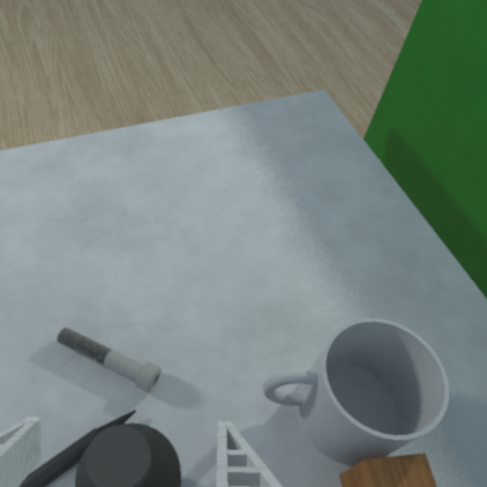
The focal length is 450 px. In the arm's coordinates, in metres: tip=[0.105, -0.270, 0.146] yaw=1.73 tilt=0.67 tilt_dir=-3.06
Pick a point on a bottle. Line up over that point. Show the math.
Bottle: pixel (124, 473)
Spot straight below the gripper: (141, 469)
Offset right in the picture ≈ -0.007 m
Offset up in the picture ≈ -0.002 m
Picture right, in the arm's axes = (cos(yaw), sin(yaw)) = (cos(1.73), sin(1.73)) = (-0.159, 0.987)
Picture up, in the arm's axes = (-sin(yaw), cos(yaw)) = (-0.987, -0.159)
Move = offset right * picture right + offset up * picture up = -0.007 * (-0.159, 0.987) + (-0.002) * (-0.987, -0.159) = (0.003, -0.007) m
New position = tip + move = (0.105, -0.270) + (0.003, -0.007) = (0.108, -0.277) m
Length of the move = sqrt(0.003^2 + (-0.007)^2) = 0.008 m
Lined up before moving (within 0.02 m)? 0.008 < 0.02, so yes
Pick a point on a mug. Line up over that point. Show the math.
Mug: pixel (369, 388)
Spot straight below the gripper: (141, 469)
Offset right in the picture ≈ 0.183 m
Offset up in the picture ≈ 0.105 m
Picture right, in the arm's axes = (cos(yaw), sin(yaw)) = (cos(1.73), sin(1.73)) = (-0.159, 0.987)
Picture up, in the arm's axes = (-sin(yaw), cos(yaw)) = (-0.987, -0.159)
Move = offset right * picture right + offset up * picture up = 0.183 * (-0.159, 0.987) + 0.105 * (-0.987, -0.159) = (-0.133, 0.164) m
New position = tip + move = (0.105, -0.270) + (-0.133, 0.164) = (-0.028, -0.106) m
Length of the move = sqrt((-0.133)^2 + 0.164^2) = 0.211 m
Lined up before moving (within 0.02 m)? 0.211 >= 0.02, so no
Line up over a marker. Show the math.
Marker: pixel (57, 466)
Spot straight below the gripper: (141, 469)
Offset right in the picture ≈ -0.080 m
Offset up in the picture ≈ 0.026 m
Picture right, in the arm's axes = (cos(yaw), sin(yaw)) = (cos(1.73), sin(1.73)) = (-0.159, 0.987)
Picture up, in the arm's axes = (-sin(yaw), cos(yaw)) = (-0.987, -0.159)
Move = offset right * picture right + offset up * picture up = -0.080 * (-0.159, 0.987) + 0.026 * (-0.987, -0.159) = (-0.013, -0.083) m
New position = tip + move = (0.105, -0.270) + (-0.013, -0.083) = (0.092, -0.353) m
Length of the move = sqrt((-0.013)^2 + (-0.083)^2) = 0.084 m
Lined up before moving (within 0.02 m)? 0.084 >= 0.02, so no
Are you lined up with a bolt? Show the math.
Bolt: pixel (112, 359)
Spot straight below the gripper: (141, 469)
Offset right in the picture ≈ -0.050 m
Offset up in the picture ≈ 0.114 m
Picture right, in the arm's axes = (cos(yaw), sin(yaw)) = (cos(1.73), sin(1.73)) = (-0.159, 0.987)
Picture up, in the arm's axes = (-sin(yaw), cos(yaw)) = (-0.987, -0.159)
Move = offset right * picture right + offset up * picture up = -0.050 * (-0.159, 0.987) + 0.114 * (-0.987, -0.159) = (-0.105, -0.067) m
New position = tip + move = (0.105, -0.270) + (-0.105, -0.067) = (0.000, -0.337) m
Length of the move = sqrt((-0.105)^2 + (-0.067)^2) = 0.125 m
Lined up (within 0.02 m)? 0.125 >= 0.02, so no
